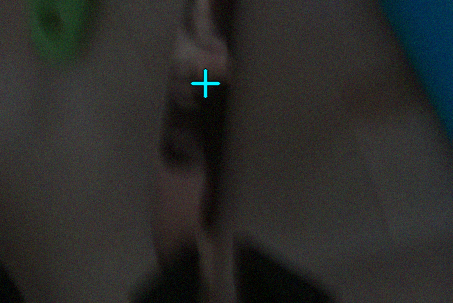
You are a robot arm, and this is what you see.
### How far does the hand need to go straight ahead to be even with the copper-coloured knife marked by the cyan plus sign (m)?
0.014 m

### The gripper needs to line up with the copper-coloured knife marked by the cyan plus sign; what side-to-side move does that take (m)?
left: 0.002 m

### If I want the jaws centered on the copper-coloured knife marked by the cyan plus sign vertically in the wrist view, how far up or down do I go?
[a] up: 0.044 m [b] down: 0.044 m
[a]

